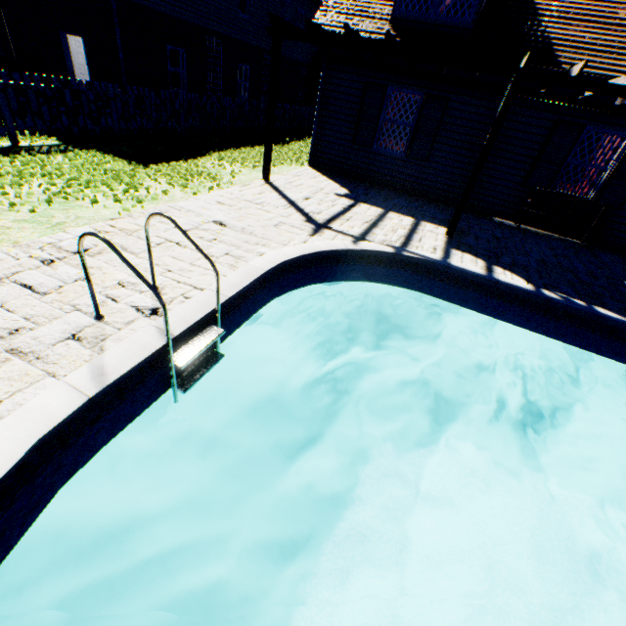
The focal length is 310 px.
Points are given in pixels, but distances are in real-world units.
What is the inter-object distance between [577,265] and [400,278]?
171 inches

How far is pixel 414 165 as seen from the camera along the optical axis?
31.1ft

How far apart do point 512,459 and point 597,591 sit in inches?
70.6

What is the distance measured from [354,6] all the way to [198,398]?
11145mm

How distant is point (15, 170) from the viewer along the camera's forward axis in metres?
5.86

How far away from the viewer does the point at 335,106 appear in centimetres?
955

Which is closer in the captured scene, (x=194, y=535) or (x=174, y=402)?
(x=174, y=402)

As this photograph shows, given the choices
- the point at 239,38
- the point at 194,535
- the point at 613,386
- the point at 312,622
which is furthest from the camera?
the point at 239,38

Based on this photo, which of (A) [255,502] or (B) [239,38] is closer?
(A) [255,502]

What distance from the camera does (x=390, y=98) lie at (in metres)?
9.13

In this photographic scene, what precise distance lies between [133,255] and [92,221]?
1.41 meters

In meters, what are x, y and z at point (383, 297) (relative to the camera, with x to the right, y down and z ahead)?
(1.42, -0.30, 6.25)

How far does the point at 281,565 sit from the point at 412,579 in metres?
1.63

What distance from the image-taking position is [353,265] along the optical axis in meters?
5.73

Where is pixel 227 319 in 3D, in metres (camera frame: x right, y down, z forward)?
(-1.07, 0.08, 3.90)

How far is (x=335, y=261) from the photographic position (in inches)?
218

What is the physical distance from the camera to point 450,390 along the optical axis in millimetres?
6660

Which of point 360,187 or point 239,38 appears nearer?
point 360,187

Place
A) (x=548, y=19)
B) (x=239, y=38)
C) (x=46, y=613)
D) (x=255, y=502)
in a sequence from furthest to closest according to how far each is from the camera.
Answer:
1. (x=239, y=38)
2. (x=548, y=19)
3. (x=255, y=502)
4. (x=46, y=613)

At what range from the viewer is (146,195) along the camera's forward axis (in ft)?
19.2

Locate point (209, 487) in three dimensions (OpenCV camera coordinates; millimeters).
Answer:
(-1422, 2406, 4312)

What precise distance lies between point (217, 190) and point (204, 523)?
248 inches

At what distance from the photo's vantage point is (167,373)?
3168 mm
